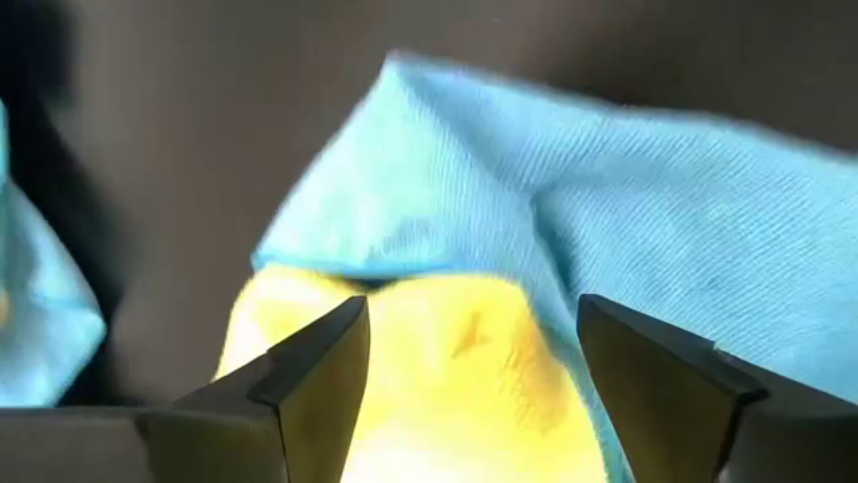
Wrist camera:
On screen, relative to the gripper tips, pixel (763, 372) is lower.
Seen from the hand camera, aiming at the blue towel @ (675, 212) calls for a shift up.
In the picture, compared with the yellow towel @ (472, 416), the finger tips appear higher.
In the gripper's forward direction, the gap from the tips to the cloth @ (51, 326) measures 92 millimeters.
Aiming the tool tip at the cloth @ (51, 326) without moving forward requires 202 millimeters left and 56 millimeters down.
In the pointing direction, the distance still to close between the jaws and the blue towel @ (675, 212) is 36 millimeters.
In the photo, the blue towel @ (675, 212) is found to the right of the gripper.
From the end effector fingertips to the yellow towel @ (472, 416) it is 29 millimeters.
